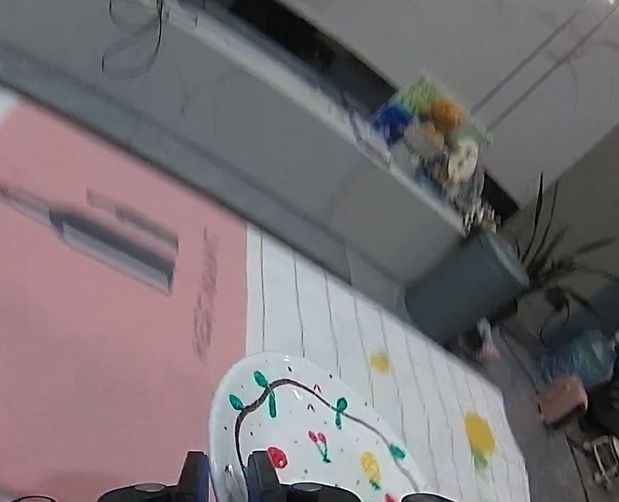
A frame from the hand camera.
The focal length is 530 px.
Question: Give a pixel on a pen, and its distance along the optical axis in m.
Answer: No pen in view, so I can't say.

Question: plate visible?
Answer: yep

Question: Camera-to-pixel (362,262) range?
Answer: 1.80 meters

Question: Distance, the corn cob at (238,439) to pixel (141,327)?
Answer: This image doesn't seem to have a corn cob in it.

